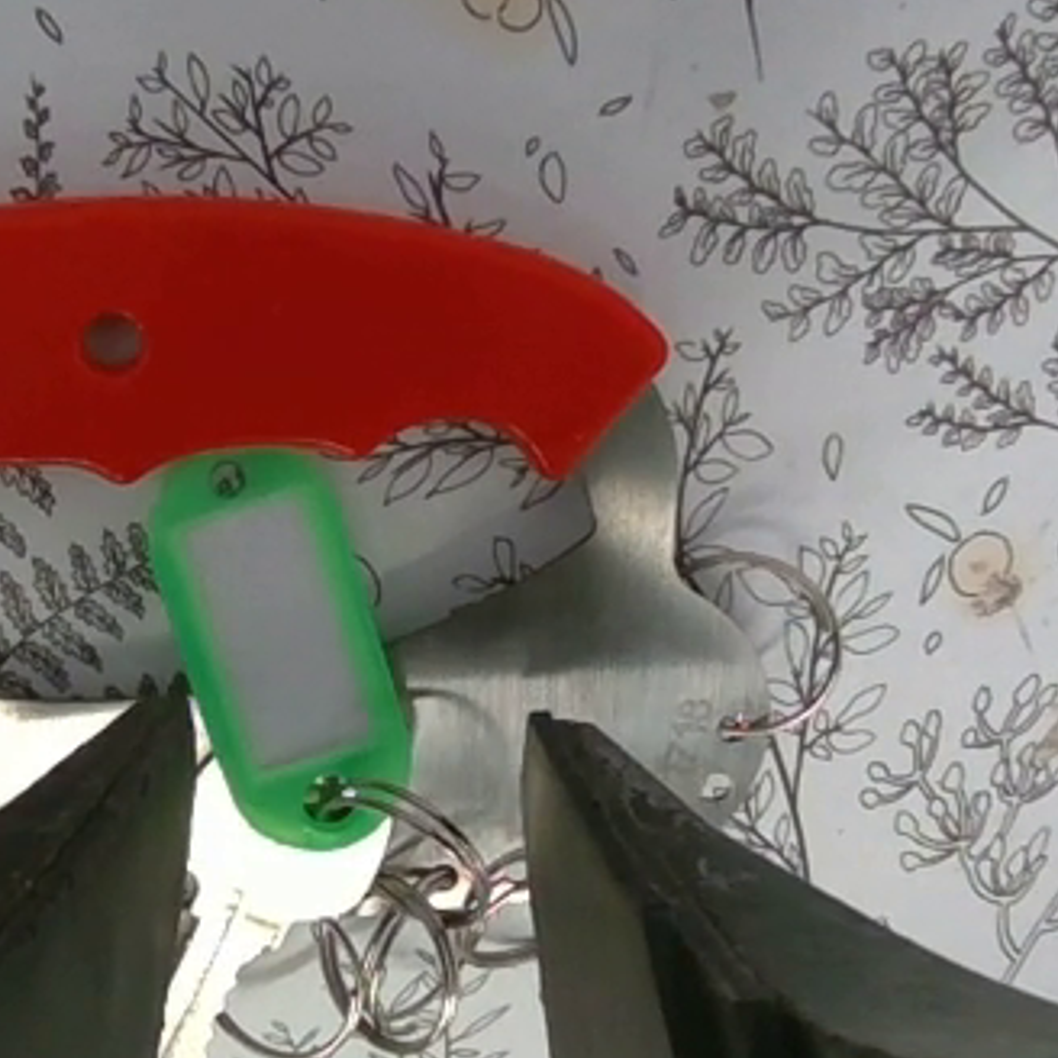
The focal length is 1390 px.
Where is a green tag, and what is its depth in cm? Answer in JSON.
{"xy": [249, 533], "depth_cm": 15.6}
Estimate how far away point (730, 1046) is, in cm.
6.6
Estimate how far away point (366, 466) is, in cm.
15.9
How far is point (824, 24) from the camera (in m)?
0.15
